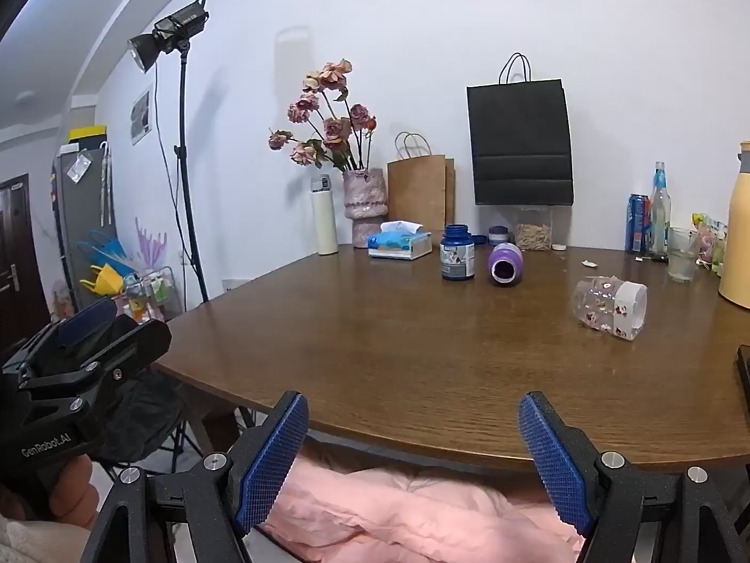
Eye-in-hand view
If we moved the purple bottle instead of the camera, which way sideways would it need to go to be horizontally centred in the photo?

Left

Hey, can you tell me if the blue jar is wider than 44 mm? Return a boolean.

True

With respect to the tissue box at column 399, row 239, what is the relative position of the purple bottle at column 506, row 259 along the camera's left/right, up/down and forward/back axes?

Right by 188 mm, down by 77 mm, back by 238 mm

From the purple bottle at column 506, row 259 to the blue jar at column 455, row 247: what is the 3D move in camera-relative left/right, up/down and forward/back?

Left by 79 mm, up by 25 mm, forward by 43 mm

